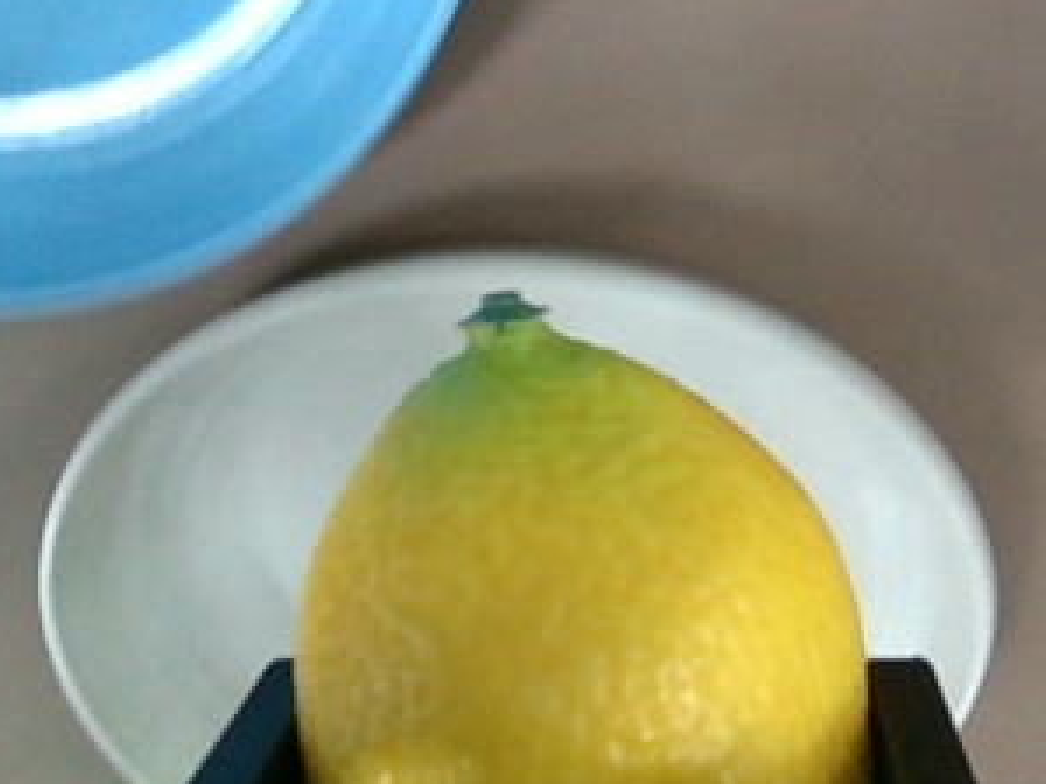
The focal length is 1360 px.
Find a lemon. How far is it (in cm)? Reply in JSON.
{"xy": [585, 666], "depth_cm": 11.7}
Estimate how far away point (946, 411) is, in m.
0.28
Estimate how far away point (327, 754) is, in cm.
12.5
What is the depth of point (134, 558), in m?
0.28
